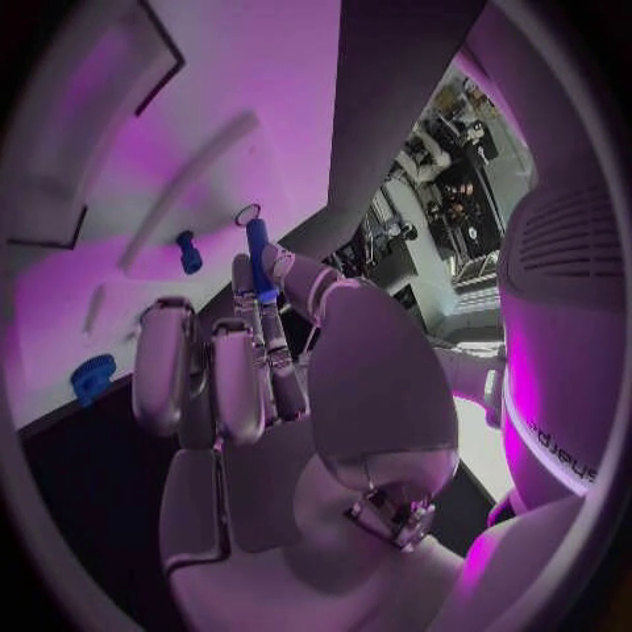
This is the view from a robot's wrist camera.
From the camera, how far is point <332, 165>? 0.146 meters
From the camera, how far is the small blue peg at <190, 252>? 0.092 meters
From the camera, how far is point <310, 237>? 0.304 meters
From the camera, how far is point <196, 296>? 0.188 meters
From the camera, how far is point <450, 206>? 1.836 meters
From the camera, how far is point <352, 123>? 0.105 meters
